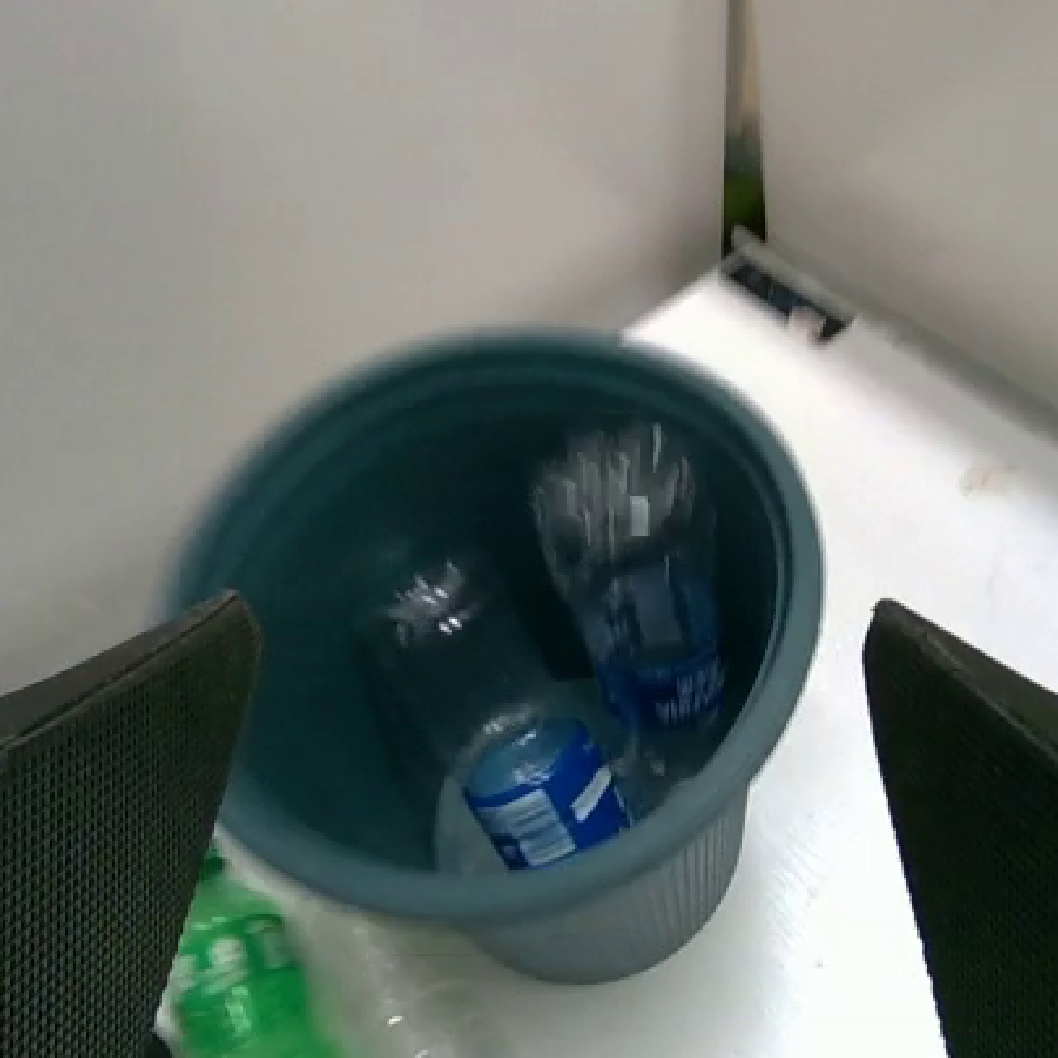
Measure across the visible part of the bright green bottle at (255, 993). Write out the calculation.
Real size ≈ 5.8 cm
Opposite edges: (177, 1022), (302, 976)
Apparent size = √((302 - 177)² + (1022 - 976)²) = 133 px
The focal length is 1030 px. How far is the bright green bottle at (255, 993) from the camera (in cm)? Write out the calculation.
Depth = focal length · real size / apparent size = 1030 · 5.8 / 133 = 44.9 cm
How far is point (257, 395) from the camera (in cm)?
64.2
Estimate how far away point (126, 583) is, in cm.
66.9
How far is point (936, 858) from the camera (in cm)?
11.8
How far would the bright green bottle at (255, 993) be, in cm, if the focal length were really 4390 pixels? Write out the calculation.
Depth = focal length · real size / apparent size = 4390 · 5.8 / 133 = 191.4 cm
